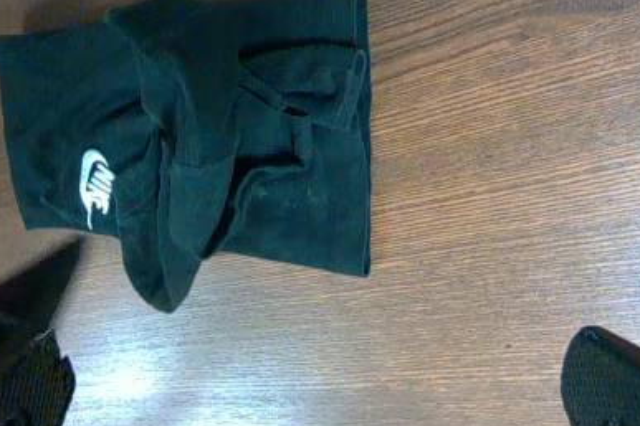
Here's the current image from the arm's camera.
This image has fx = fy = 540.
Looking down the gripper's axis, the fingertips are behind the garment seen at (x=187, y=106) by 174 mm.
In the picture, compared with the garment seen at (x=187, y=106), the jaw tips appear lower.
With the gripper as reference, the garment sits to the left.
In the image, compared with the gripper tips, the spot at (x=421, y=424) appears lower.
